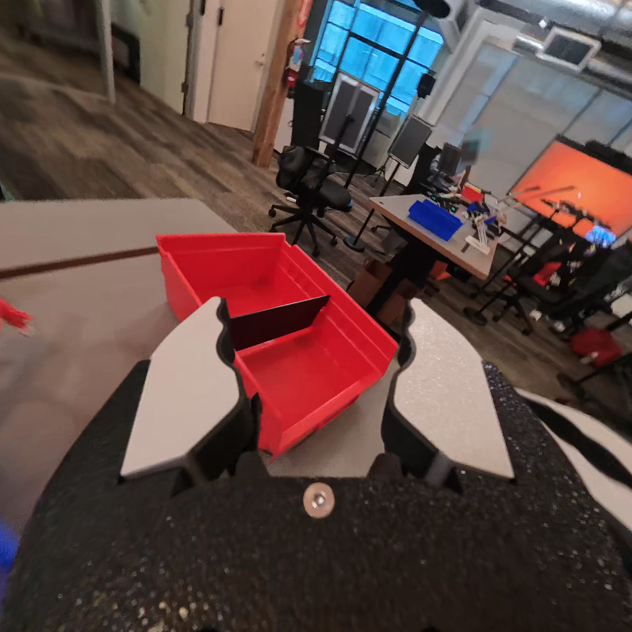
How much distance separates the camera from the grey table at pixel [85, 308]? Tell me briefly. That's 0.34 m.
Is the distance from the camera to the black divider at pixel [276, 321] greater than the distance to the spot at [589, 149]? no
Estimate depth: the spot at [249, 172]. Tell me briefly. Depth: 3.07 m.
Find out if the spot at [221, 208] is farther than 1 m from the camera yes
